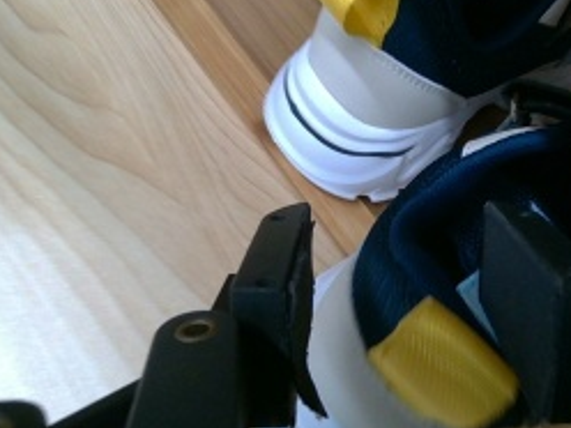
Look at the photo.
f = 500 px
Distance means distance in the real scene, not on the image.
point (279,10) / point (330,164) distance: 112 mm
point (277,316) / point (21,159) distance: 203 mm
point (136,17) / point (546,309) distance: 258 mm
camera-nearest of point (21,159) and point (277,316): point (277,316)
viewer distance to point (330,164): 205 mm
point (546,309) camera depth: 69 mm
